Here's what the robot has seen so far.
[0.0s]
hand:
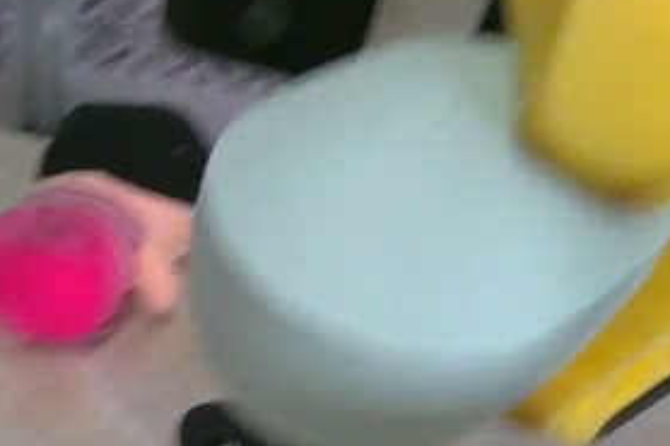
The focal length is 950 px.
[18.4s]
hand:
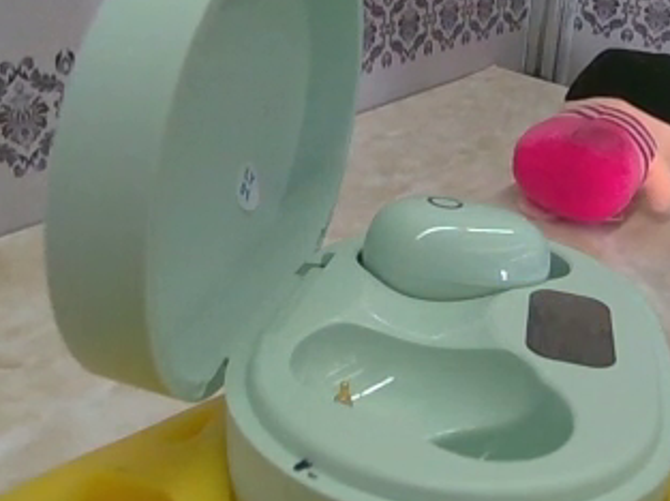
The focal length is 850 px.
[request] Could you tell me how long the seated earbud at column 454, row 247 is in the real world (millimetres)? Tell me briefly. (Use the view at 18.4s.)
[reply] I'd say 20mm.
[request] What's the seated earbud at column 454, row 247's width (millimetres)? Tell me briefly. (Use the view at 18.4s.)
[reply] That'd be about 11mm.
